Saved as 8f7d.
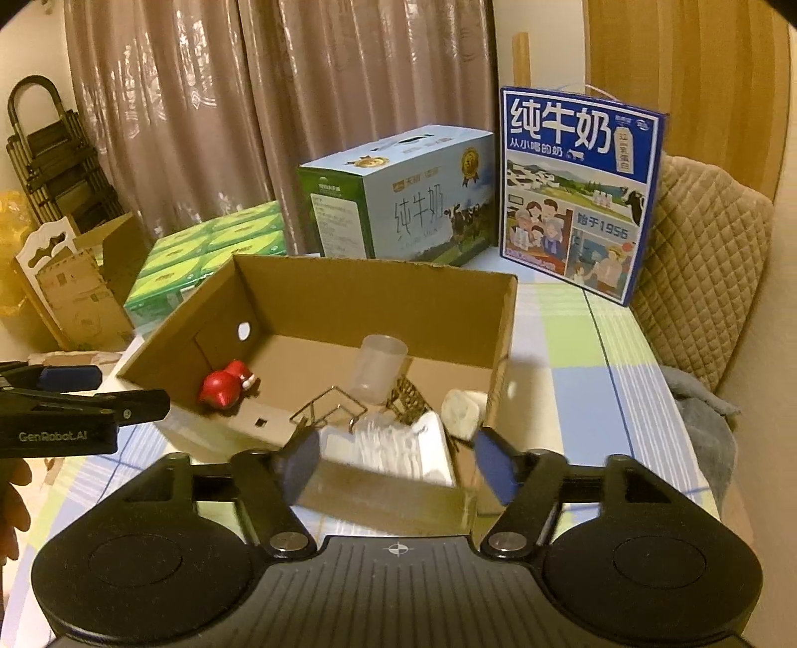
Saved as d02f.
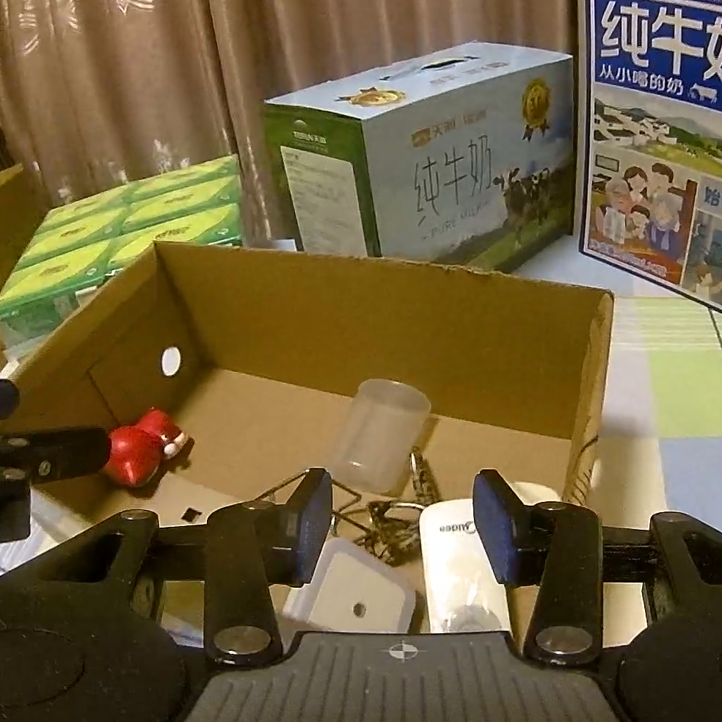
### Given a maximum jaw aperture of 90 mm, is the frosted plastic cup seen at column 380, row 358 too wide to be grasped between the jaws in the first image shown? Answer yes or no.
no

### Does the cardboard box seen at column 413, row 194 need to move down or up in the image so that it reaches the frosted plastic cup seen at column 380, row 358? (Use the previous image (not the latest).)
down

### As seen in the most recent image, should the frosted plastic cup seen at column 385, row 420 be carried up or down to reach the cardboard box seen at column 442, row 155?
up

